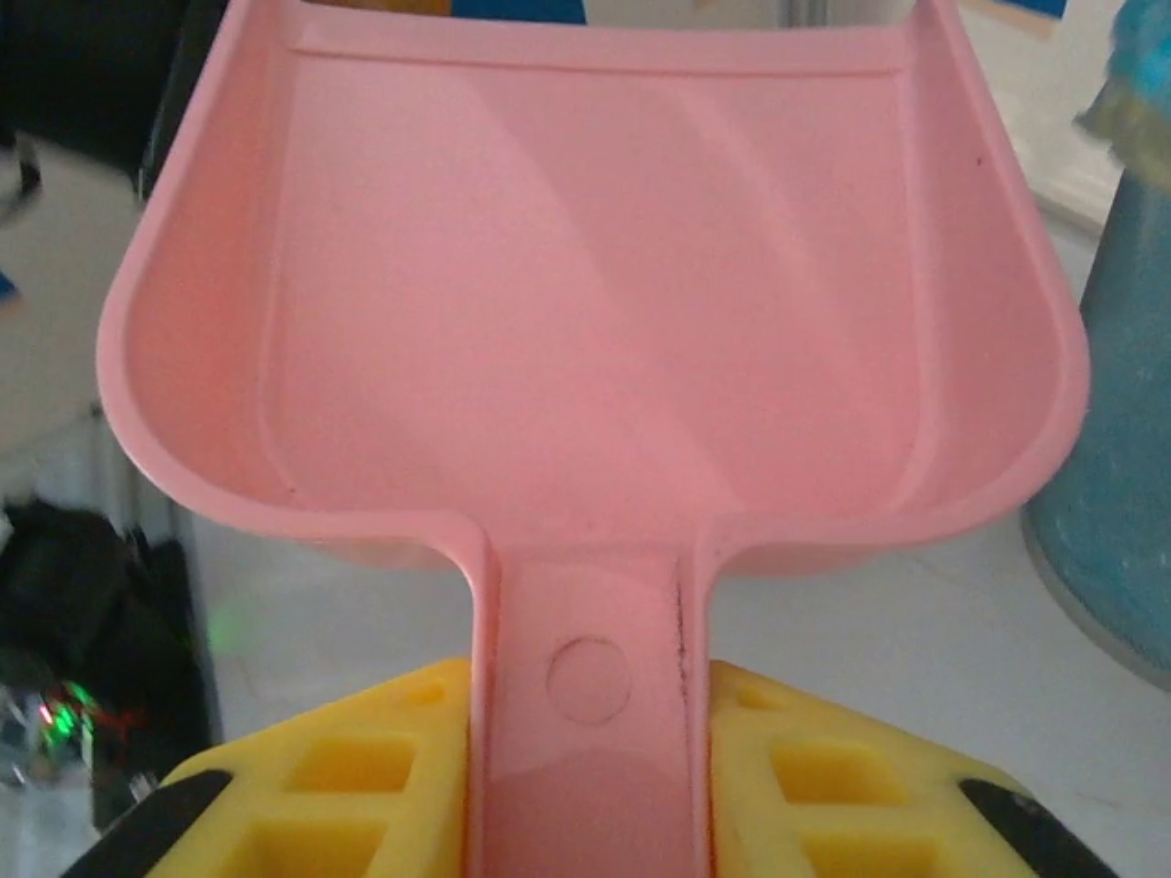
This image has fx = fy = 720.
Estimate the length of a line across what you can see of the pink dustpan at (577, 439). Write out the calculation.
Actual size ≈ 12.0 cm
Opposite edges: (119, 439), (1073, 439)
Size in pixels = 1073 - 119 = 954 px
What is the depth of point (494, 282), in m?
0.133
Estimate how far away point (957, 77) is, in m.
0.132
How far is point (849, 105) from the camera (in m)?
0.150
